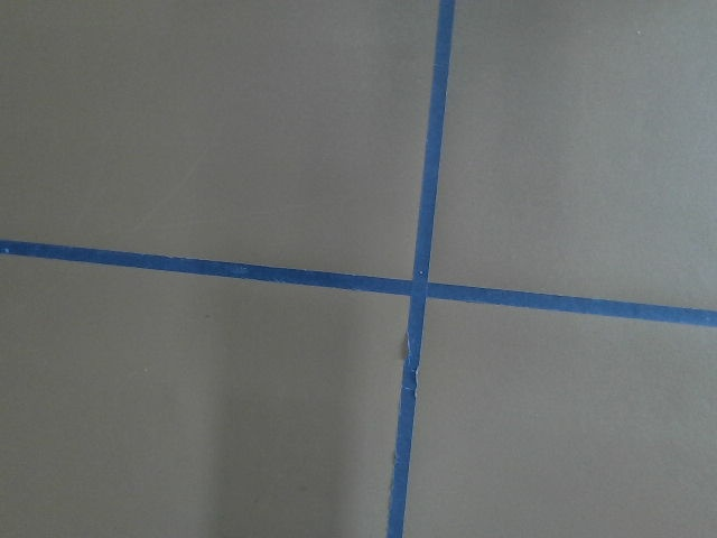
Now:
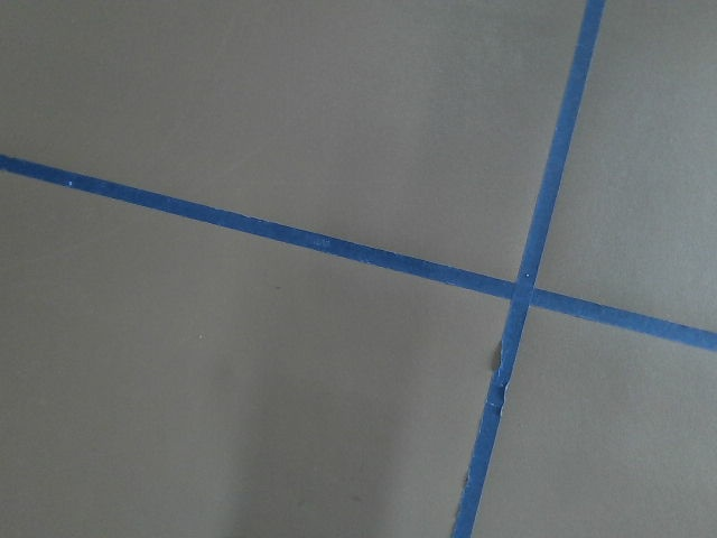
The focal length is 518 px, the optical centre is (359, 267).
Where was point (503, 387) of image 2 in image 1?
[414, 372]
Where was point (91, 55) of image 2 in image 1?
[7, 132]
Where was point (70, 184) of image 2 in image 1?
[6, 251]
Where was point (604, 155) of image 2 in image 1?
[471, 158]
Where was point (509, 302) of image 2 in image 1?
[408, 297]
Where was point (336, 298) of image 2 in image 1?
[260, 317]
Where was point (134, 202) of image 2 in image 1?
[68, 259]
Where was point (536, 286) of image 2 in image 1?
[429, 280]
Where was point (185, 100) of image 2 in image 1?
[99, 161]
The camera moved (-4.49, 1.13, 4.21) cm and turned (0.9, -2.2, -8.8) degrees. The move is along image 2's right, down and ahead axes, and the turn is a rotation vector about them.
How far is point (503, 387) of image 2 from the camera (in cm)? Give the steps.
Same point in image 1: (414, 372)
Lens distortion: small
Corrected for the turn = (414, 372) rotated by (-0.9, 2.2, 8.8) degrees = (417, 390)
Disparity in x = 417 - 503 = -86 px
Pixels from centre = 417 - 359 = 58 px
Depth = (focal length * move right - pixels from centre * move ahead) / disparity = (518 * (-4.49) - 58 * 4.21) / (-86) = (-2325.82 - 244.18) / (-86) = -2570 / (-86) = 29.9 cm
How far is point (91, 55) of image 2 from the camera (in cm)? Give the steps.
Same point in image 1: (7, 132)
Lens distortion: small
Corrected for the turn = (7, 132) rotated by (-0.9, 2.2, 8.8) degrees = (60, 95)
Disparity in y = 95 - 55 = 40 px
Pixels from centre = 95 - 267 = -172 px
Depth = (focal length * move down - pixels from centre * move ahead) / disparity = (518 * 1.13 - (-172) * 4.21) / 40 = (585.34 - (-724.12)) / 40 = 1309.46 / 40 = 32.7 cm
